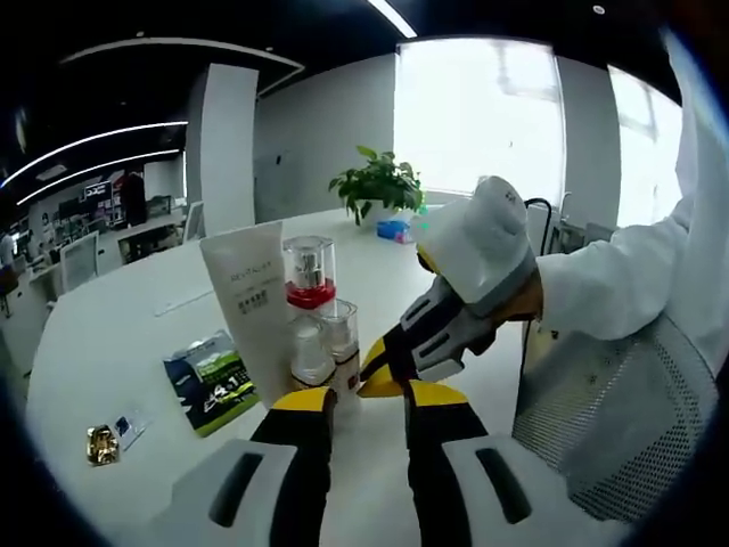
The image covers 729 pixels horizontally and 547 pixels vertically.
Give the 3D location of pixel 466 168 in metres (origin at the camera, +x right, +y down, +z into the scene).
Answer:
(0.968, -1.045, 2.095)

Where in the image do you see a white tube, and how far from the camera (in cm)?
(245,299), 13.9 cm

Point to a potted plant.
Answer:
(382, 188)

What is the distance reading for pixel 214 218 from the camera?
245.4 centimetres

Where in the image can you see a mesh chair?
(615, 422)

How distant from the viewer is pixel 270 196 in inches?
136.50

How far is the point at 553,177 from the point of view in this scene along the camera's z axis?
5.426 ft

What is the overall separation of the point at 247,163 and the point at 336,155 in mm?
1171

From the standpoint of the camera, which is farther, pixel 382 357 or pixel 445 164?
pixel 445 164

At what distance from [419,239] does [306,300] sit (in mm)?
96

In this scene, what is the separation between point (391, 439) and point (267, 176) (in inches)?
156.59

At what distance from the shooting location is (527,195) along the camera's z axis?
1.857 metres

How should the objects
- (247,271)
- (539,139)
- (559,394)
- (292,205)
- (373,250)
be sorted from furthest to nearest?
(292,205), (539,139), (373,250), (559,394), (247,271)

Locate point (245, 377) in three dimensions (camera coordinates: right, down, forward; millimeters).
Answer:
(-150, 126, 246)

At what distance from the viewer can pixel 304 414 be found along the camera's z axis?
80 millimetres

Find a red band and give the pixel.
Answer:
(310, 296)

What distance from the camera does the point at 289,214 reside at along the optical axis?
3368 millimetres

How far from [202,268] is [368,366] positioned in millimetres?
612

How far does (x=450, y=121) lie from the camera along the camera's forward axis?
199.7cm

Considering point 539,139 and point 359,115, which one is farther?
point 359,115

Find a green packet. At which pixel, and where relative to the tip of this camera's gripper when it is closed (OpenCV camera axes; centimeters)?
(211,385), offset (-18.7, 8.4, 9.7)

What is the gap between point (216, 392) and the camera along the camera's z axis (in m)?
0.215

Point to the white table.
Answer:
(114, 331)
